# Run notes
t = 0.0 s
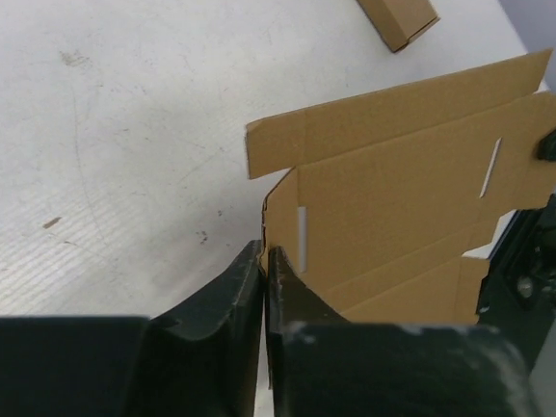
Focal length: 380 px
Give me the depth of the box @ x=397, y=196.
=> About 186 millimeters
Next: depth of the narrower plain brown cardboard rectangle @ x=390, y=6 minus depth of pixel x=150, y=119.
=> About 121 millimeters
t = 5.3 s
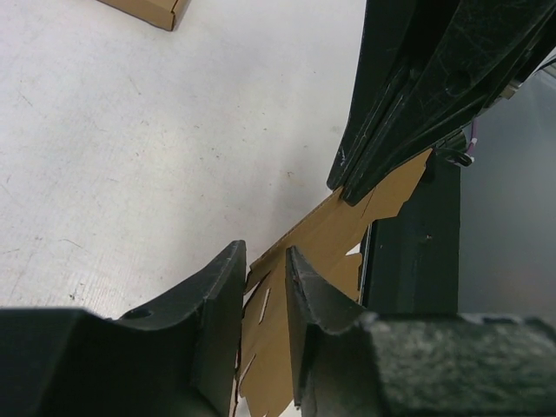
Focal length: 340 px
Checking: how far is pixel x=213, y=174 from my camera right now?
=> About 364 millimeters
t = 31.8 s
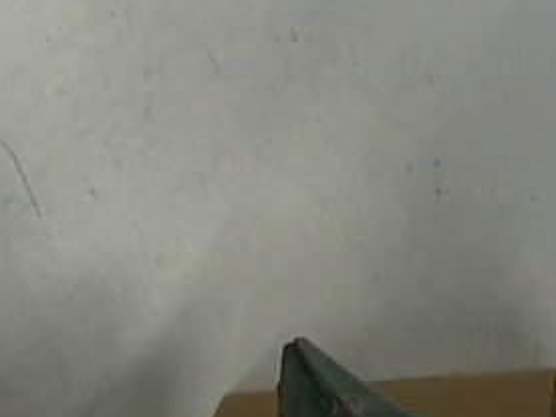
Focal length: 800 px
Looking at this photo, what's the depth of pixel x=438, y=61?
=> About 294 millimeters
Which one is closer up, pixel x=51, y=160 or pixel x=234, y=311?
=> Pixel x=51, y=160
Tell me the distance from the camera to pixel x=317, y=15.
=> About 244 millimeters
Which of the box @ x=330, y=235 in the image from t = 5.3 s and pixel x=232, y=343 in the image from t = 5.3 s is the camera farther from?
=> The box @ x=330, y=235 in the image from t = 5.3 s
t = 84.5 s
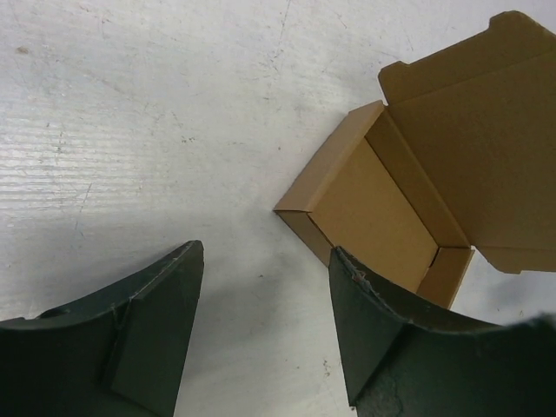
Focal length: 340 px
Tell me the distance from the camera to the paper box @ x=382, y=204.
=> About 218 millimeters
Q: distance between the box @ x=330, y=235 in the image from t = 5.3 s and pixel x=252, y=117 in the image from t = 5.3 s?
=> About 248 millimeters
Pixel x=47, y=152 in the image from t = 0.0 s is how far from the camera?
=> About 275 millimeters
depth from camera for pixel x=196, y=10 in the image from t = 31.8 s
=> About 206 millimeters
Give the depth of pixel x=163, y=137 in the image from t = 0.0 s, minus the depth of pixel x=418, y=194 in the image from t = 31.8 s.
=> 45 millimeters
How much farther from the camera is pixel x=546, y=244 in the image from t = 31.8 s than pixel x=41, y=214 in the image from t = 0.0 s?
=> 74 millimeters
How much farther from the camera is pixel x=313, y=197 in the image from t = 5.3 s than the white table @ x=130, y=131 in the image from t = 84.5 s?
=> 261 millimeters
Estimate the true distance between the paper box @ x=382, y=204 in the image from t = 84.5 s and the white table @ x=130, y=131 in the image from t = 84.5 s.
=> About 153 millimeters
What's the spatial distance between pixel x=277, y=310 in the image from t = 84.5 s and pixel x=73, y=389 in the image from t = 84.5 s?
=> About 124 millimeters
